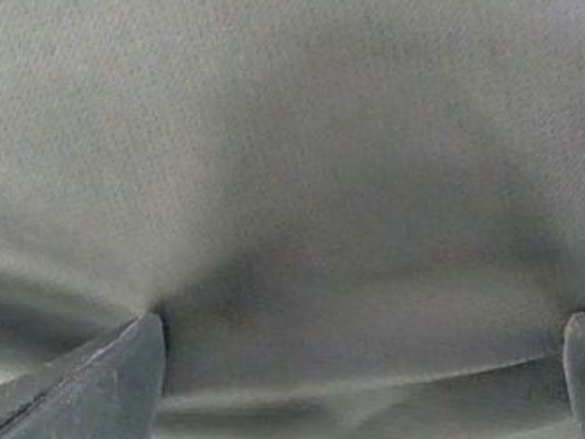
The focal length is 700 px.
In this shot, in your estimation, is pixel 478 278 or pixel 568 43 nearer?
pixel 568 43

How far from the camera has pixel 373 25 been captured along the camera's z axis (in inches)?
4.77

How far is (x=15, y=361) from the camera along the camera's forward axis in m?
0.163

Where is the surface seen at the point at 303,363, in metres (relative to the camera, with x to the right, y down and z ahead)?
(0.003, 0.032, 0.153)

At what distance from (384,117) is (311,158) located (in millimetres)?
16

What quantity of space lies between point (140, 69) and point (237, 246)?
3.9cm

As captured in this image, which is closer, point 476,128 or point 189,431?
point 476,128

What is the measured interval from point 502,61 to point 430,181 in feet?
0.085

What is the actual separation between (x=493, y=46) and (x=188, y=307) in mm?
82

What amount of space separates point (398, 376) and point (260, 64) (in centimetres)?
7.4

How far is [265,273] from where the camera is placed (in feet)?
0.478

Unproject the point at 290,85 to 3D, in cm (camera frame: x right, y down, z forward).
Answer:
(0.0, -2.4, 12.8)

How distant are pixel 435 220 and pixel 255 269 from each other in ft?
0.126

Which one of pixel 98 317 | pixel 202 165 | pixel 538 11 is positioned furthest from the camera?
pixel 98 317

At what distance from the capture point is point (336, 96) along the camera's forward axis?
0.419ft

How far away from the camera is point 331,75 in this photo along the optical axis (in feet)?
0.413

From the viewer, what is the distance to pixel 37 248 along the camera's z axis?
0.494 ft

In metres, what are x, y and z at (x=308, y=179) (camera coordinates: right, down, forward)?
(0.003, -0.008, 0.135)

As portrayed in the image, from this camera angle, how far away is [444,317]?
5.68 inches

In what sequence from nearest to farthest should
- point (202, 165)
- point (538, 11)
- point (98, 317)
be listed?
1. point (538, 11)
2. point (202, 165)
3. point (98, 317)

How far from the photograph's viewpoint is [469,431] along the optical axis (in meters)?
0.156

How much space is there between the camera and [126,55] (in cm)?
13.0

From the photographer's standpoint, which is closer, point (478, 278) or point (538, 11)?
point (538, 11)
